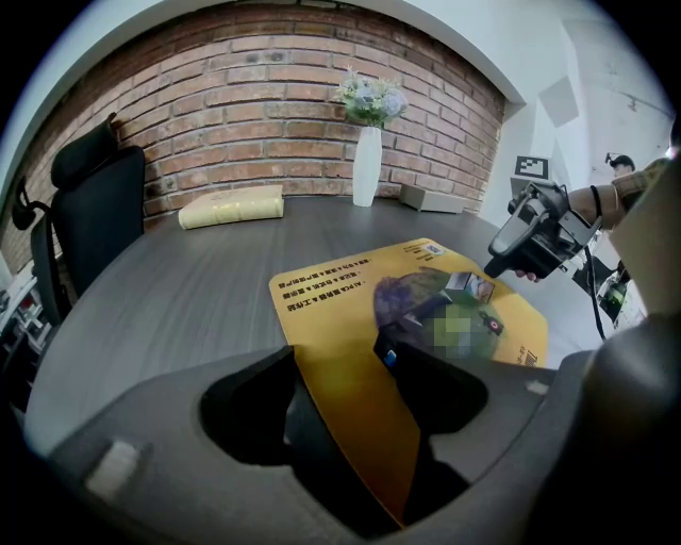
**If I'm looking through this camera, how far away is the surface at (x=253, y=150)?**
approximately 14.7 in

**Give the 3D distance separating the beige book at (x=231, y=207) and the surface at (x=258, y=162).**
approximately 9.4 in

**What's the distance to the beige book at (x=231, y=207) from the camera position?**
approximately 10.7 in

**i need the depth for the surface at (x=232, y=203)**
approximately 10.7 in

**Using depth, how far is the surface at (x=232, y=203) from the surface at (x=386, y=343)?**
approximately 14.0 in

